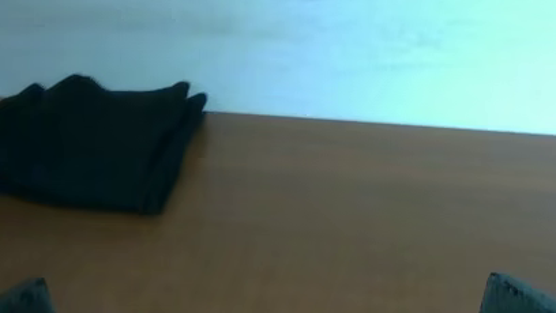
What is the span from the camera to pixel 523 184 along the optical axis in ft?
1.634

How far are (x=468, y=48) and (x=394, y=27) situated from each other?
3.86 inches

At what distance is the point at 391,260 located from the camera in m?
0.387

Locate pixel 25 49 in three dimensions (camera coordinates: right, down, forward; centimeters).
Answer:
(-38.2, -16.2, 65.4)

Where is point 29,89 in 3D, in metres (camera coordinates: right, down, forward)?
(-0.383, -0.104, 0.669)

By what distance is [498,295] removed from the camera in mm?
91

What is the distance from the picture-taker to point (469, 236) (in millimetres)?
417

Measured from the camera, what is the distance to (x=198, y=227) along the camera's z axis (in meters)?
0.421

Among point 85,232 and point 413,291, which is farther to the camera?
point 85,232

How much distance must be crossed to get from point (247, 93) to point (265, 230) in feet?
0.893

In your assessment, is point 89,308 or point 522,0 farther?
point 522,0

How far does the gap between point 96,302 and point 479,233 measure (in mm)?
342

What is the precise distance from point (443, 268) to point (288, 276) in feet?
0.435

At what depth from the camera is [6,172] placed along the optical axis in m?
0.460

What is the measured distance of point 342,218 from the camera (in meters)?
0.439

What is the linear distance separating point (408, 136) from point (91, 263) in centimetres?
41.5

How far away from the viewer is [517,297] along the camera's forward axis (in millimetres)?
84

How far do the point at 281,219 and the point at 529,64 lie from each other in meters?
0.390

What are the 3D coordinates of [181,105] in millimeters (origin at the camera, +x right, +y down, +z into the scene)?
(-129, -68, 588)

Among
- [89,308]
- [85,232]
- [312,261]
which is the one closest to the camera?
[89,308]

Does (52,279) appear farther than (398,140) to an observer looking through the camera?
No

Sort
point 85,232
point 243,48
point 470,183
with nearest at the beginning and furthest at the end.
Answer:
point 85,232 → point 470,183 → point 243,48

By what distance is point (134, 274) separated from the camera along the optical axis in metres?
0.366
